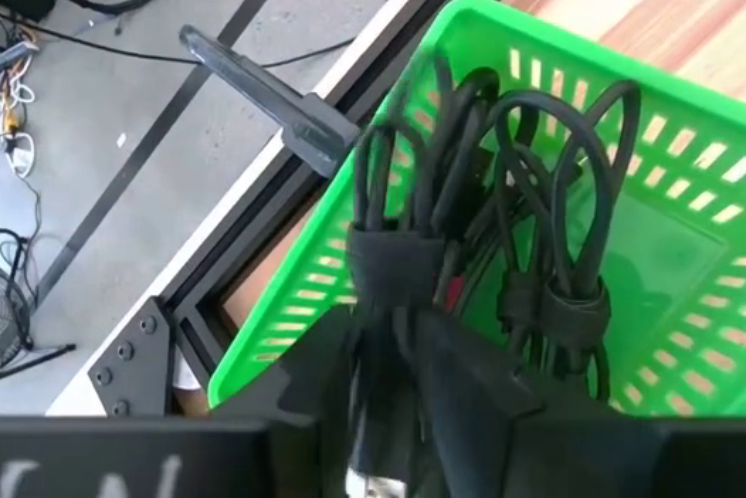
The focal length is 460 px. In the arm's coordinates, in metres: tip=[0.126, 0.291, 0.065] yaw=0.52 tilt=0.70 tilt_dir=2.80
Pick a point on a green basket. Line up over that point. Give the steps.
Green basket: at (682, 173)
Spot straight below the gripper: (388, 328)
Gap right in the picture ≈ 0.070 m
Gap up in the picture ≈ 0.043 m
Picture right, in the arm's axes = (cos(yaw), sin(yaw)) = (cos(0.52), sin(0.52)) = (0.868, 0.497)
Picture up, in the arm's axes = (-sin(yaw), cos(yaw)) = (-0.497, 0.868)
Move = gap right × picture right + gap up × picture up = 0.070 × (0.868, 0.497) + 0.043 × (-0.497, 0.868) = (0.039, 0.072) m
Goal = tip + move = (0.126, 0.291) + (0.039, 0.072) = (0.165, 0.363) m
Distance to move = √(0.039² + 0.072²) = 0.082 m
Lined up already (within 0.02 m)? 0.082 ≥ 0.02, so no
